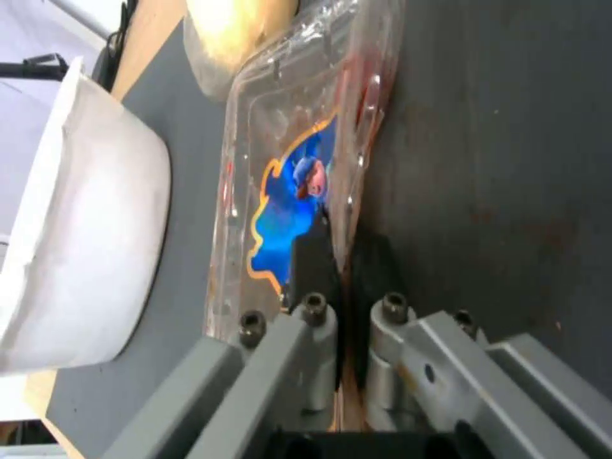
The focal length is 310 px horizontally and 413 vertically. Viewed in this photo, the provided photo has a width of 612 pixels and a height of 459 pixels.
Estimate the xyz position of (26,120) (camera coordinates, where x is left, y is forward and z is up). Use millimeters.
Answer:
(828, 915, 241)

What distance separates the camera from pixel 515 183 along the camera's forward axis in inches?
3.92

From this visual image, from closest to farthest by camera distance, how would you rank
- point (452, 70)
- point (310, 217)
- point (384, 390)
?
1. point (384, 390)
2. point (452, 70)
3. point (310, 217)

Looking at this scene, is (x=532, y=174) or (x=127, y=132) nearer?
(x=532, y=174)

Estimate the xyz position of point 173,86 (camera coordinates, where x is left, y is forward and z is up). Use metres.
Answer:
(0.145, 0.337, 0.117)

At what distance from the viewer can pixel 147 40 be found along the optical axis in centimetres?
50.5

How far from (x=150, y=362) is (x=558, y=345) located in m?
0.251

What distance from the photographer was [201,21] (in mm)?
194

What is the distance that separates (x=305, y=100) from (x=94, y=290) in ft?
0.653

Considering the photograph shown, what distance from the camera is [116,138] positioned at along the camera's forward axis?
0.264 metres

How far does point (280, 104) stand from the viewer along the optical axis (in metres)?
0.175

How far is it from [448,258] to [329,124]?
7.4 cm

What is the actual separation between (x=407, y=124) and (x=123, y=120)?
0.857 feet

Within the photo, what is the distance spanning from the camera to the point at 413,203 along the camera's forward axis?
122 mm

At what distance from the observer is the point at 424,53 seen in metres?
0.131

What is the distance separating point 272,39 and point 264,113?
39 mm

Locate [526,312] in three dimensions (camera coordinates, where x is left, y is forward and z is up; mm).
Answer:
(-65, 92, -19)

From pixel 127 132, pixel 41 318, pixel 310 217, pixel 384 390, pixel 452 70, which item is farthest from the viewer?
pixel 127 132

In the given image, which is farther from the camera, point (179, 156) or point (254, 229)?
point (179, 156)

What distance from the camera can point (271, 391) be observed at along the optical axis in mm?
66

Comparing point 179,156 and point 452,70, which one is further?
point 179,156

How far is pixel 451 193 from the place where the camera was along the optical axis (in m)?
0.113
